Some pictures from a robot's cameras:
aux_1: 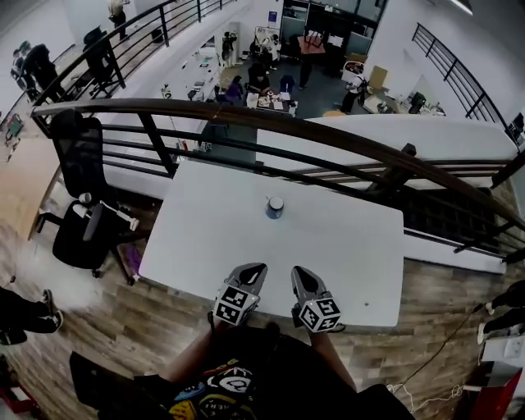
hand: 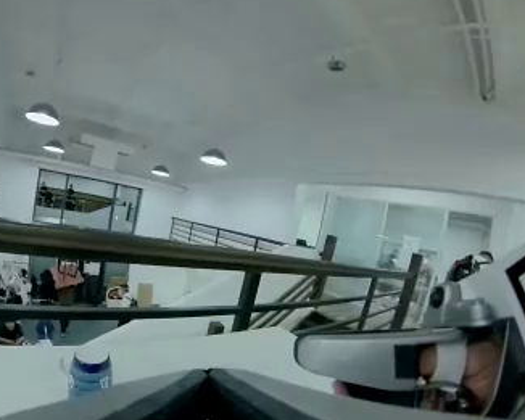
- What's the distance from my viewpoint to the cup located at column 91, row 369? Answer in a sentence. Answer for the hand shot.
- Relative to the camera, the cup located at column 91, row 369 sits at a depth of 251 mm.
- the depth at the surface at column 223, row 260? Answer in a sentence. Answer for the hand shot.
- The surface at column 223, row 260 lies at roughly 788 mm from the camera.
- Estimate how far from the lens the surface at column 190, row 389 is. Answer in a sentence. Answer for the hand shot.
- Relative to the camera, the surface at column 190, row 389 sits at a depth of 74 mm.
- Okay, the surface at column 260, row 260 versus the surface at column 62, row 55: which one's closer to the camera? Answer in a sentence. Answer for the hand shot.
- Out of the surface at column 260, row 260 and the surface at column 62, row 55, closest to the camera is the surface at column 260, row 260.
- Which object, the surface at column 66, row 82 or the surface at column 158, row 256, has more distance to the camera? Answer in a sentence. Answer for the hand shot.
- Of the pair the surface at column 66, row 82 and the surface at column 158, row 256, the one farther out is the surface at column 66, row 82.
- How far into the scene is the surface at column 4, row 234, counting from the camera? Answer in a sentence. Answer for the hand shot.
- The surface at column 4, row 234 appears at a camera distance of 356 mm.
